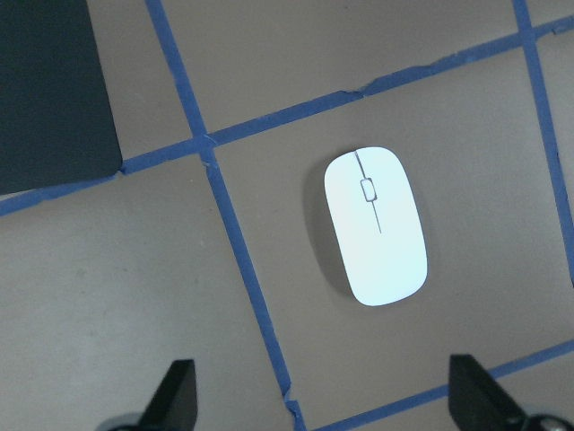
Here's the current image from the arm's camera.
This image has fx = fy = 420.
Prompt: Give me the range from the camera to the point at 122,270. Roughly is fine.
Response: Approx. 30cm.

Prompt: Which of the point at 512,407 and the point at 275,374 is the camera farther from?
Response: The point at 275,374.

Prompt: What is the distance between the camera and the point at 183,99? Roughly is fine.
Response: Approx. 28cm.

